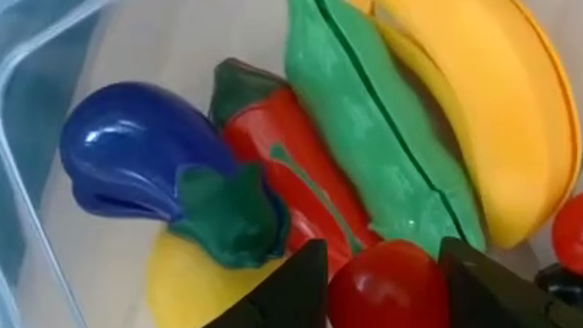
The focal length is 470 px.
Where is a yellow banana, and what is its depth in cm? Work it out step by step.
Location: (463, 35)
Opposite edges: (443, 108), (550, 45)
Apparent span = √((550 − 443)² + (108 − 45)²) = 124 px
True span ≈ 3.2 cm
Depth = focal length × true span ÷ apparent span = 470 × 3.2 ÷ 124 = 12.1 cm
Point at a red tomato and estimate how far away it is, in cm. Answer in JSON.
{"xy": [389, 292], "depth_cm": 8.4}
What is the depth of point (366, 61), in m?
0.127
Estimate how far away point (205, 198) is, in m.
0.108
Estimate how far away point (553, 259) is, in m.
0.143
